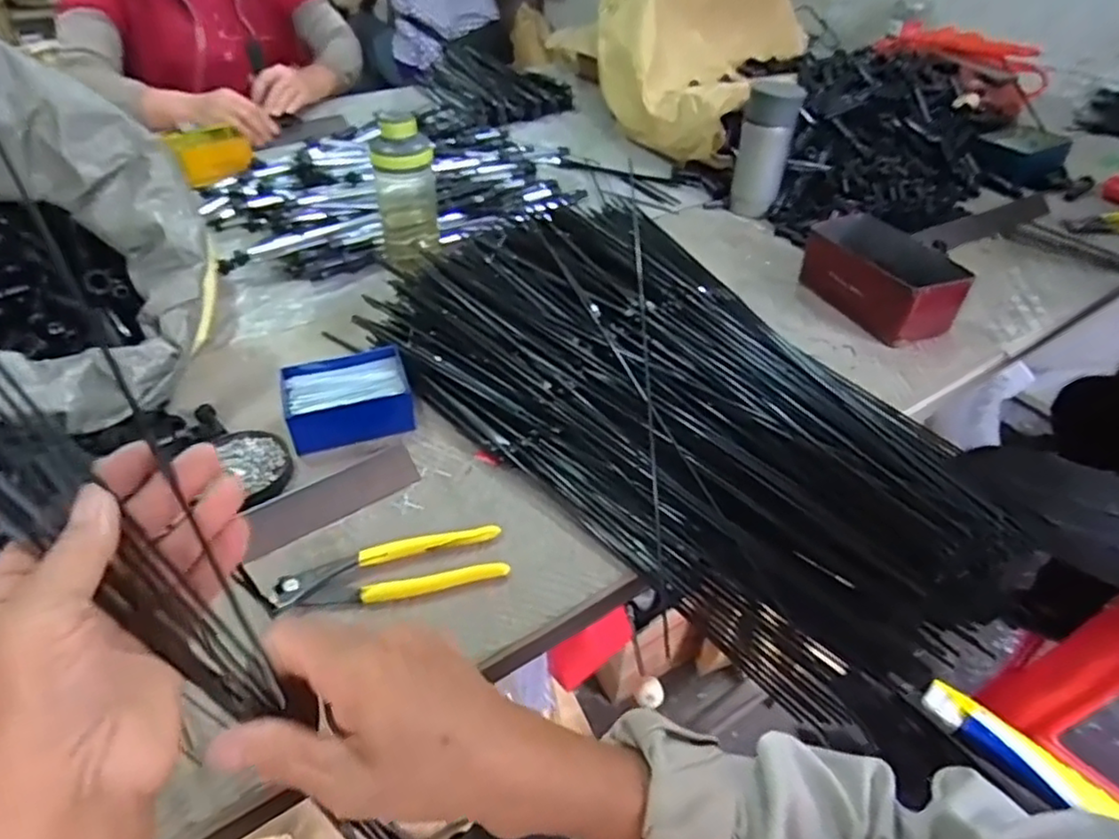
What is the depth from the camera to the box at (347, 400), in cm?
60.8
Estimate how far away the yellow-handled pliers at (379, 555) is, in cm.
47.7
